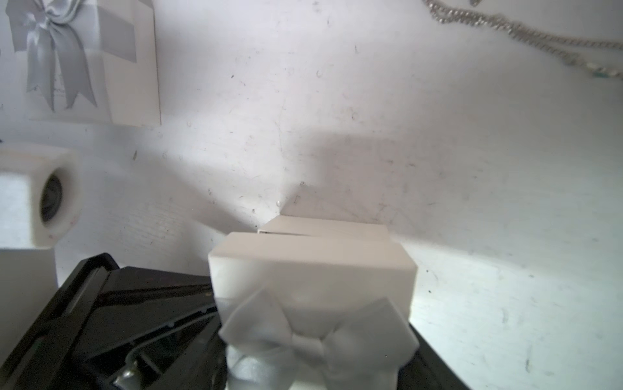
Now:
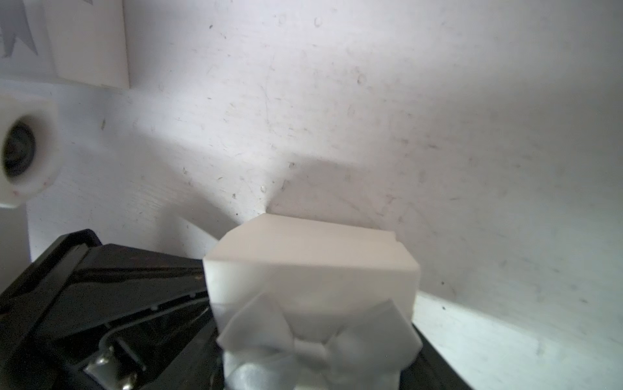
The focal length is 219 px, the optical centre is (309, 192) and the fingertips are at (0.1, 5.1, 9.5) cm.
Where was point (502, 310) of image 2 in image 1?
[474, 289]
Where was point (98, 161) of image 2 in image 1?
[129, 187]
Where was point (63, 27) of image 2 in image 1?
[116, 84]
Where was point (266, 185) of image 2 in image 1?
[281, 200]
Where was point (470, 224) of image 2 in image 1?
[444, 223]
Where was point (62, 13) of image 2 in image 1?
[116, 74]
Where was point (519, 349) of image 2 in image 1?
[490, 319]
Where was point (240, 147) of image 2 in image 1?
[258, 170]
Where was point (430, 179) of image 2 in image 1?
[411, 190]
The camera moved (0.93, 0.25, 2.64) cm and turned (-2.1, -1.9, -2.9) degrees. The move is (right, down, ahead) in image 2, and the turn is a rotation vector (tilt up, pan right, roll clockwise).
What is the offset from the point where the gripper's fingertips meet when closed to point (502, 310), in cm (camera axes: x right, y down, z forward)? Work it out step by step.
Match in image 1: (474, 289)
Lens distortion: small
Without the rotation = (474, 289) rotated by (2.1, 1.9, 2.9) degrees = (478, 290)
Disparity in x = 478 − 502 = -24 px
Pixels from centre = 478 − 309 = 169 px
Depth = (focal length × move right − pixels from centre × move ahead) / disparity = (219 × 0.93 − 169 × 2.64) / (-24) = (203.67 − 446.16) / (-24) = -242.49 / (-24) = 10.1 cm
Right of the camera ≈ 8.9 cm
Down from the camera ≈ 5.1 cm
From the fingertips = (right, down, depth) − fingertips = (8.9, 5.1, 10.1) − (0.1, 5.1, 9.5) = (8.8, 0.0, 0.6) cm
Between the fingers? no
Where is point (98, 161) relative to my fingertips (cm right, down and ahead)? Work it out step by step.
Match in image 1: (129, 187)
Lens distortion: small
Without the rotation = (129, 187) rotated by (2.1, 1.9, 2.9) degrees = (141, 170)
Disparity in x = 141 − 98 = 43 px
Pixels from centre = 141 − 309 = -168 px
Depth = (focal length × move right − pixels from centre × move ahead) / disparity = (219 × 0.93 − (-168) × 2.64) / 43 = (203.67 − (-443.52)) / 43 = 647.19 / 43 = 15.1 cm
Right of the camera ≈ -14.7 cm
Down from the camera ≈ -2.0 cm
From the fingertips = (right, down, depth) − fingertips = (-14.7, -2.0, 15.1) − (0.1, 5.1, 9.5) = (-14.8, -7.1, 5.6) cm
Between the fingers? no
